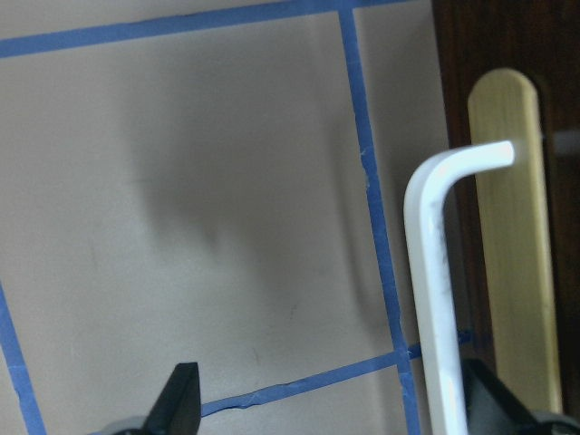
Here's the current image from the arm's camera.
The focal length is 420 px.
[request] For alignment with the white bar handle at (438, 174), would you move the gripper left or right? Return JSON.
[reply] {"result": "right"}
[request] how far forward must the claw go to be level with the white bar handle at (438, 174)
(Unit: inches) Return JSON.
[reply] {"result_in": 1.0}
